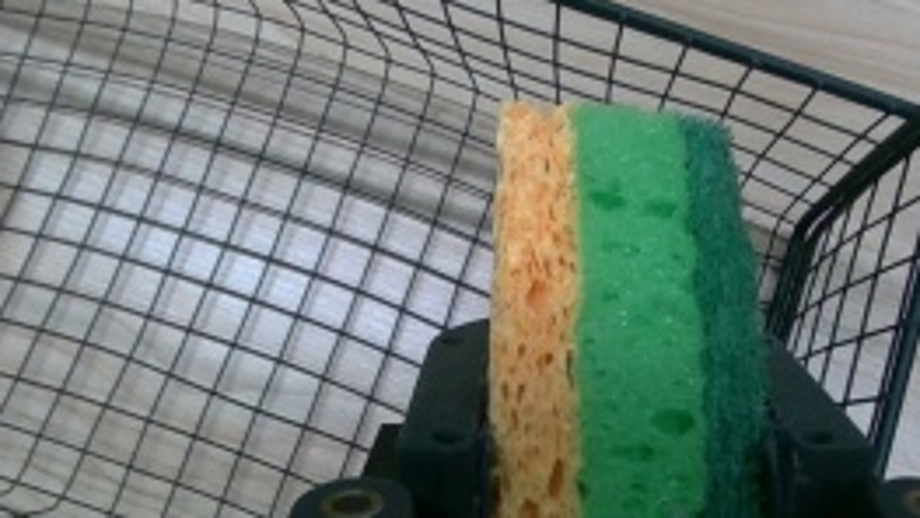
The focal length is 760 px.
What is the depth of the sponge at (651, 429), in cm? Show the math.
Actual size ≈ 2.9 cm
Endpoints: (489, 425), (766, 433)
Size in the image = √((766 - 489)² + (433 - 425)²) = 277 px
Depth = focal length · actual size / size in the image = 760 · 2.9 / 277 = 8.0 cm
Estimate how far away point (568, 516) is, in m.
0.07
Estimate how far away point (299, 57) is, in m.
0.22
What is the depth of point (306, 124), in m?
0.21
